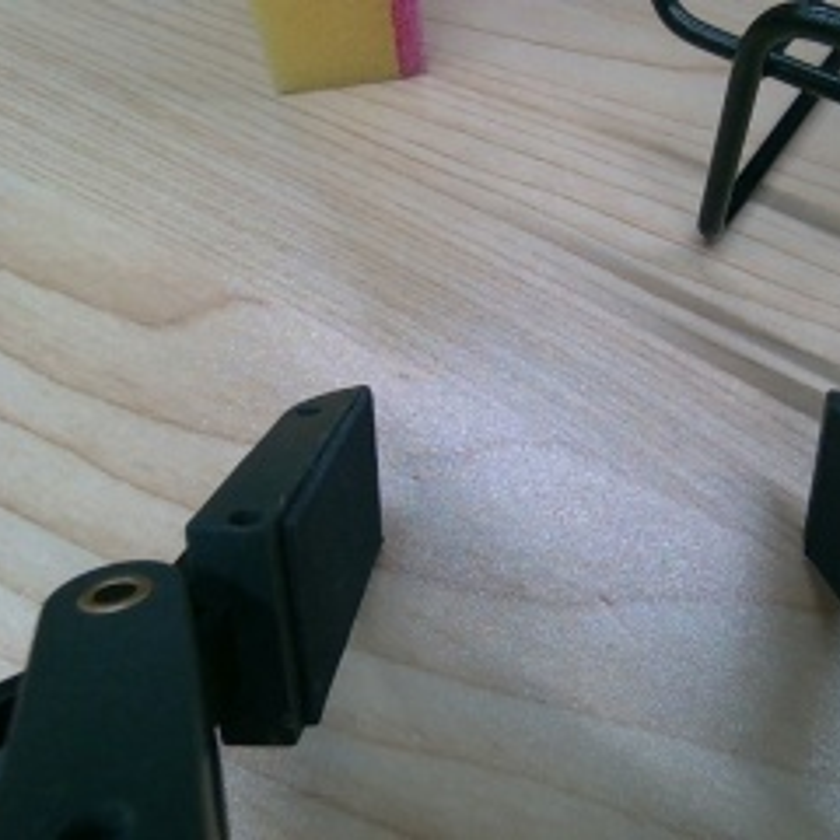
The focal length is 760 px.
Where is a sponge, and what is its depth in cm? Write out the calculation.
Position in the image: (341, 43)
Opposite edges: (267, 45), (421, 45)
Size in pixels = 421 - 267 = 154 px
Physical size ~ 2.9 cm
Depth = focal length * physical size / size in pixels = 760 * 2.9 / 154 = 14.3 cm
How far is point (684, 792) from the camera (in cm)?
9.1
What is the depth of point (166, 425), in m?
0.115
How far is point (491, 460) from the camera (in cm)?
11.2
